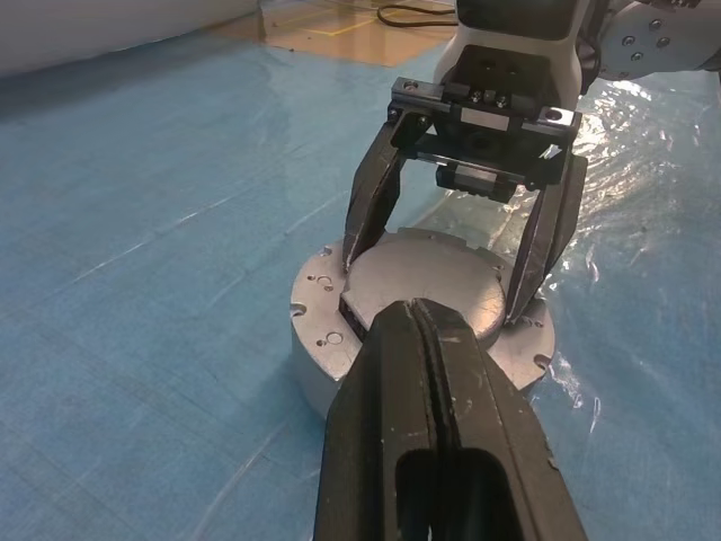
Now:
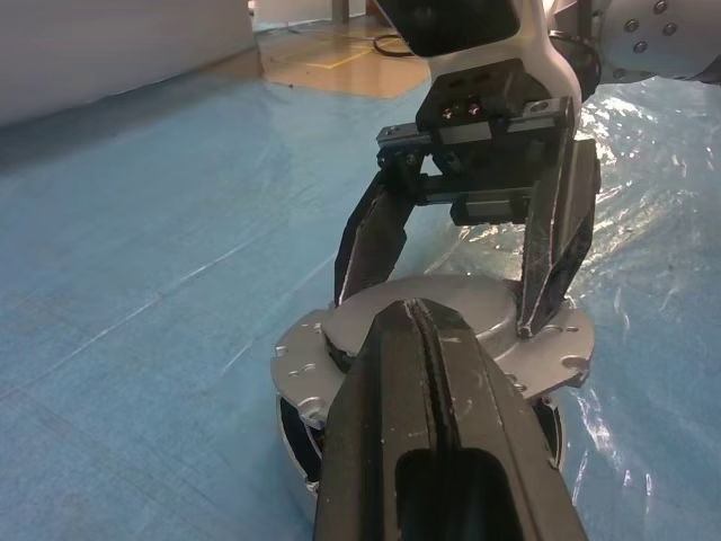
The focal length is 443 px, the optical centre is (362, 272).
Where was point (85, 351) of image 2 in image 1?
[83, 279]
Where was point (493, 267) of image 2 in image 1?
[475, 223]
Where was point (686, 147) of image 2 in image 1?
[675, 123]
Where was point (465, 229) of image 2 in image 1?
[451, 191]
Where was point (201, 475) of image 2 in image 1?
[189, 385]
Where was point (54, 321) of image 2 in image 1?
[55, 253]
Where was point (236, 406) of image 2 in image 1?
[224, 330]
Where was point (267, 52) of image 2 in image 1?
[270, 17]
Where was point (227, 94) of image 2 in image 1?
[228, 55]
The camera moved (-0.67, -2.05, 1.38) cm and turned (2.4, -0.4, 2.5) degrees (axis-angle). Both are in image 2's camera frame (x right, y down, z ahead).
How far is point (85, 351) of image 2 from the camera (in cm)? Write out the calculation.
In image 1: (83, 279)
Lens distortion: small
Corrected for the turn = (83, 279) rotated by (-2.4, 0.4, -2.5) degrees = (88, 310)
Shift in y = 310 - 351 = -41 px
Pixels from centre = 310 - 272 = 38 px
Depth = (focal length * move down - pixels from centre * move ahead) / shift = (443 * (-2.05) - 38 * 1.38) / (-41) = (-908.15 - 52.44) / (-41) = -960.59 / (-41) = 23.4 cm
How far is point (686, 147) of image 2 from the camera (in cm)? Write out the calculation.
In image 1: (675, 123)
Lens distortion: small
Corrected for the turn = (675, 123) rotated by (-2.4, 0.4, -2.5) degrees = (669, 129)
Shift in y = 129 - 147 = -18 px
Pixels from centre = 129 - 272 = -143 px
Depth = (focal length * move down - pixels from centre * move ahead) / shift = (443 * (-2.05) - (-143) * 1.38) / (-18) = (-908.15 - (-197.34)) / (-18) = -710.81 / (-18) = 39.5 cm
